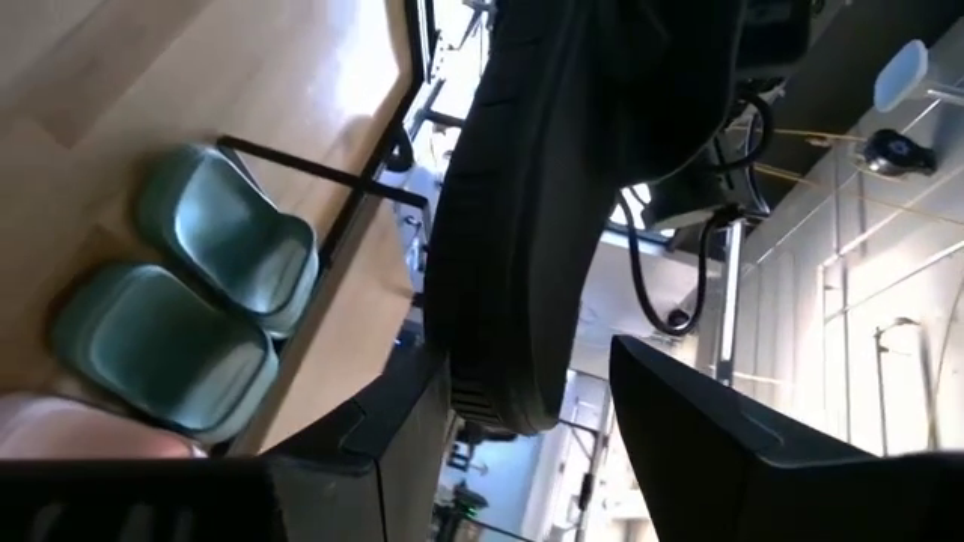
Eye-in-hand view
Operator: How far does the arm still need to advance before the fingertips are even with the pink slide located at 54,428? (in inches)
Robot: 5.8 in.
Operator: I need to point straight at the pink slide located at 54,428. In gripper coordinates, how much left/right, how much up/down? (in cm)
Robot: Left by 27.7 cm, then down by 13.7 cm.
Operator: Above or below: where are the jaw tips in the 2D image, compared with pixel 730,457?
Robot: Above.
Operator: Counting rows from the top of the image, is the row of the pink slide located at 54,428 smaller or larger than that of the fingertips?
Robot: Larger.
